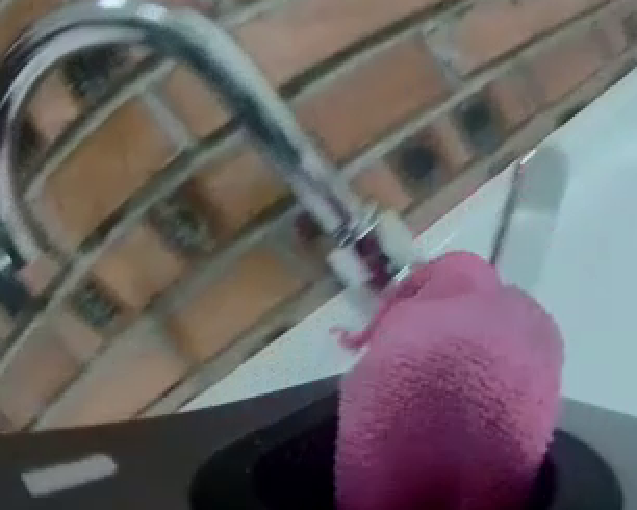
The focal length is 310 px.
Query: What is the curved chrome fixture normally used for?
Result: Dispensing water
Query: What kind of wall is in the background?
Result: The wall behind is made of brick with pale mortar lines.
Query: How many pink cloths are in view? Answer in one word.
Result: One
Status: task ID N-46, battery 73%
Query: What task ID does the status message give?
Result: N-46
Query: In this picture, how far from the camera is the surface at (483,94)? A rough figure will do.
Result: 20 cm
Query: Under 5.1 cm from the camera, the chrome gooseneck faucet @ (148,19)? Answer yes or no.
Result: No
